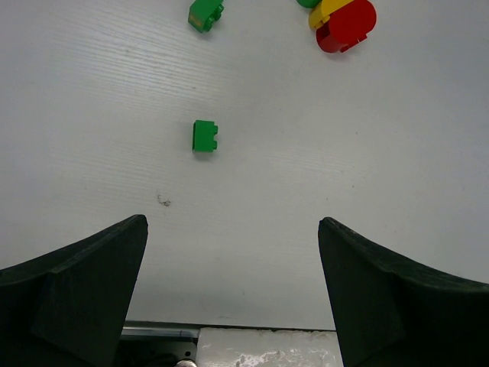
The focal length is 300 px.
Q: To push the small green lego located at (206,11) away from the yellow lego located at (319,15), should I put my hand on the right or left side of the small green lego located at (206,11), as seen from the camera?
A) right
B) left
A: A)
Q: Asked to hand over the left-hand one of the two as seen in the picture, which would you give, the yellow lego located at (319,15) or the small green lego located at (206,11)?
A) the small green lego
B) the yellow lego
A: A)
